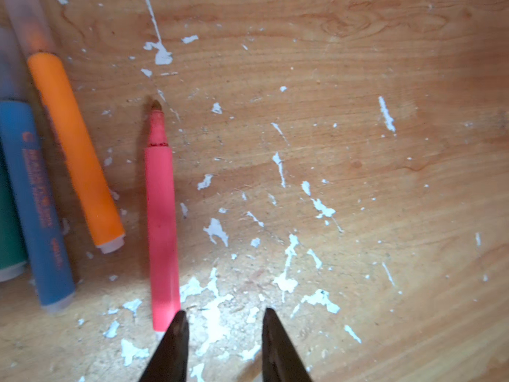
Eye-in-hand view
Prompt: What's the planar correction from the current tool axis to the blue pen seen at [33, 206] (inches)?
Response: Approximately 3.5 in to the left and 1.0 in up.

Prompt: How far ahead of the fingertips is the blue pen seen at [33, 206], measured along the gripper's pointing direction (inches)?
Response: 1.6 in from the fingertips.

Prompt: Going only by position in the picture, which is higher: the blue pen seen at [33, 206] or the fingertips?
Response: In the picture, the blue pen seen at [33, 206] appears higher than the fingertips.

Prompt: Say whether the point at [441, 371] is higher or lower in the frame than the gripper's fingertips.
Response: The point at [441, 371] is lower in the frame.

